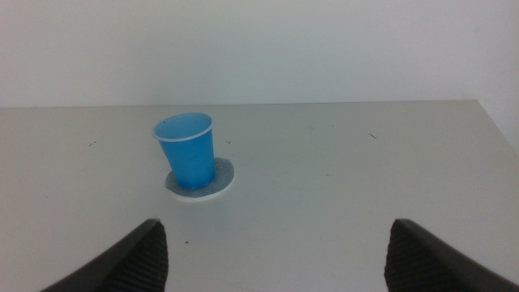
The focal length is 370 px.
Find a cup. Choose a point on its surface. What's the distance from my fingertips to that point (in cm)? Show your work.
Where the fingertips would meet: pixel (276, 246), depth: about 11.9 cm
Cup: pixel (195, 165), depth: about 42.3 cm
Ahead = object depth - fingertip depth = 42.3 - 11.9 = 30.4 cm
Right of the fingertips: about -7.5 cm
Down from the fingertips: about -1.2 cm
Distance = sqrt(ahead^2 + right^2 + down^2) = sqrt(30.4^2 + (-7.5)^2 + (-1.2)^2) = 31.3 cm
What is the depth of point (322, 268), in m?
0.325
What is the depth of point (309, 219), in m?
0.382
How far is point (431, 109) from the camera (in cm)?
56.5
